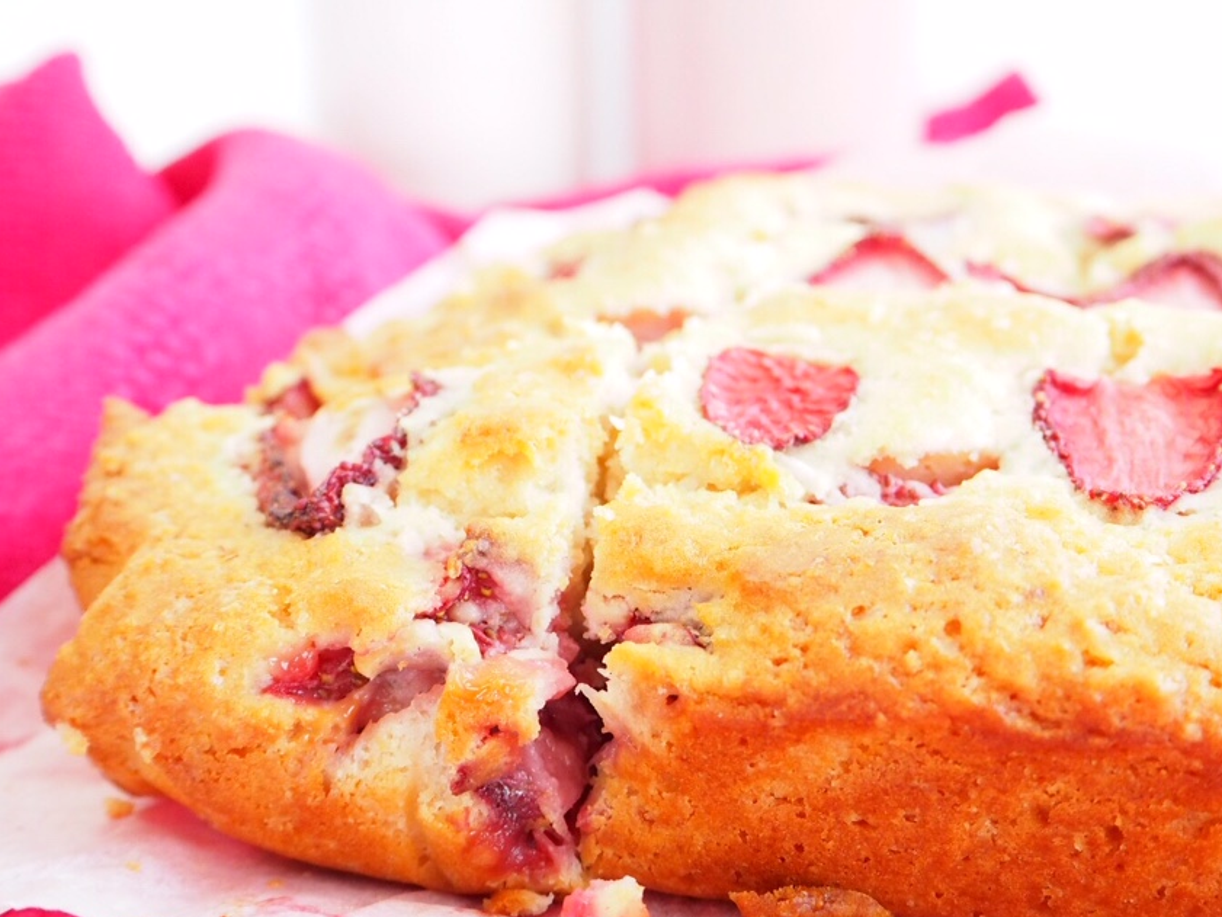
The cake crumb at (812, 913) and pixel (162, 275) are 0.161 m apart.
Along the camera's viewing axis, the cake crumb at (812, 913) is 0.283 m out.
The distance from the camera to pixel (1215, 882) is 0.279 m.
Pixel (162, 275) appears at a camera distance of 0.385 m.
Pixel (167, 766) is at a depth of 0.291 m.
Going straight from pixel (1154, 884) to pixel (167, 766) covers 0.111 m.
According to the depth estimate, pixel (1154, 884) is 0.281 m from the camera.
